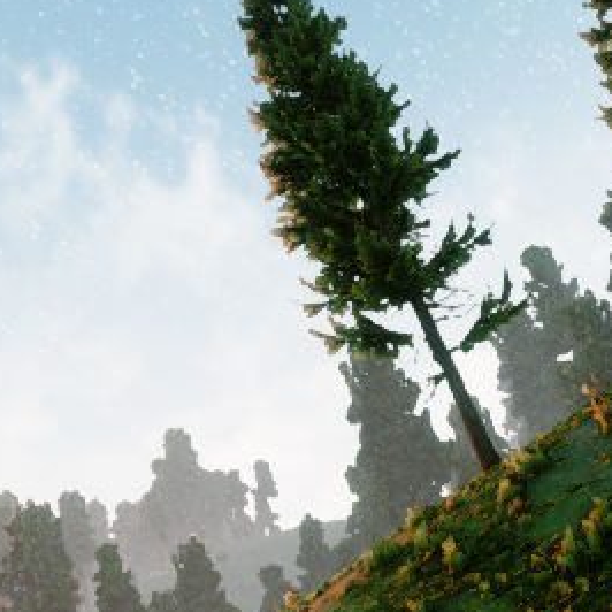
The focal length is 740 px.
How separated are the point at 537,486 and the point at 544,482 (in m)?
0.14

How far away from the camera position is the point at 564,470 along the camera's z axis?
38.8 ft

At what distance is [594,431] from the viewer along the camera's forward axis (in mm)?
12550

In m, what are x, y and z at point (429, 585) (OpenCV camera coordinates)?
(1.90, 4.12, 10.90)

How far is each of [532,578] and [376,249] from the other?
8.37 m

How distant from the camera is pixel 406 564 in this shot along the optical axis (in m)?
12.3

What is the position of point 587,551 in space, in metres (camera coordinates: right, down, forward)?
(3.64, 3.15, 9.01)

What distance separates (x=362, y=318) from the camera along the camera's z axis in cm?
1827

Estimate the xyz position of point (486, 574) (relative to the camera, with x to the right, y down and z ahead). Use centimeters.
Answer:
(263, 381, 1030)

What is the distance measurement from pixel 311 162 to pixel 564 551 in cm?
1272

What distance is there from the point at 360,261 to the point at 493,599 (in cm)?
878

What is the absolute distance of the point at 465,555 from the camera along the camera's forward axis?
11.0 metres

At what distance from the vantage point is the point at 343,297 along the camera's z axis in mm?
18868

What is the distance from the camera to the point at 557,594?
8876 millimetres

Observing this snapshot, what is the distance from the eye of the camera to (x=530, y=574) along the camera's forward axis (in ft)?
31.5

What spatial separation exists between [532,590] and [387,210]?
1126 centimetres

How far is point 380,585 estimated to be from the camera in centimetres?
1213
